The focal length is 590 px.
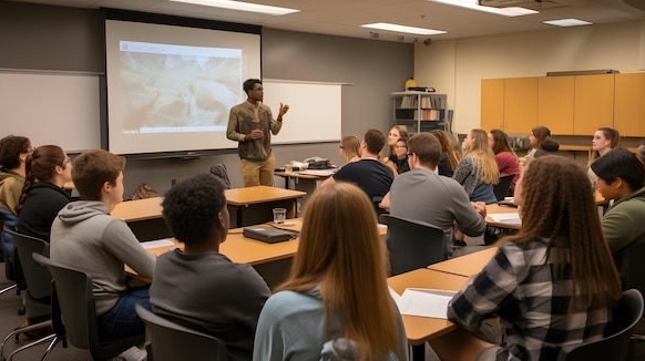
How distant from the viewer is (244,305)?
1.91 meters

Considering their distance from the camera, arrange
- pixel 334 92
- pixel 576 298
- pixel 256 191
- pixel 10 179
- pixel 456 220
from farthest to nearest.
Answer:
pixel 334 92 → pixel 256 191 → pixel 10 179 → pixel 456 220 → pixel 576 298

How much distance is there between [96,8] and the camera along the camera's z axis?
7364 mm

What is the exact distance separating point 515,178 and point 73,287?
459cm

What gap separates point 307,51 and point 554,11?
385 centimetres

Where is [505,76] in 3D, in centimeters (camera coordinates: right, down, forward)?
(324, -183, 1041)

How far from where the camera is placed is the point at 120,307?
2725mm

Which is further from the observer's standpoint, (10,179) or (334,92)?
(334,92)

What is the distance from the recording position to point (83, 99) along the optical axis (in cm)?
750

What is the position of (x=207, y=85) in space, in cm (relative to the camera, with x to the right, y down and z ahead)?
(-163, -134, 839)

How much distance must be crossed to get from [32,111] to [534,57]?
7.79 metres

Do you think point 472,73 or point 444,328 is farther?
point 472,73

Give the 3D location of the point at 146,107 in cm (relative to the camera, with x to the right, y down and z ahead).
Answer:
(-233, -96, 784)

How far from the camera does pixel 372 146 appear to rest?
4.73 meters

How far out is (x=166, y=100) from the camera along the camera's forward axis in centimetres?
804

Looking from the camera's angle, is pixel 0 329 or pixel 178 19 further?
pixel 178 19

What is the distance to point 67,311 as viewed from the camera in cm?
264

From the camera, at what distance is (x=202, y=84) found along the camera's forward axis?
27.3 ft

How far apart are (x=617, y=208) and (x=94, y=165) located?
8.41 feet

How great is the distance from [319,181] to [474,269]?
15.3 ft

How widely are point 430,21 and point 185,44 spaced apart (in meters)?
3.59

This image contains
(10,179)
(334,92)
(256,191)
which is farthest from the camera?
(334,92)

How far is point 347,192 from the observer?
4.94 feet
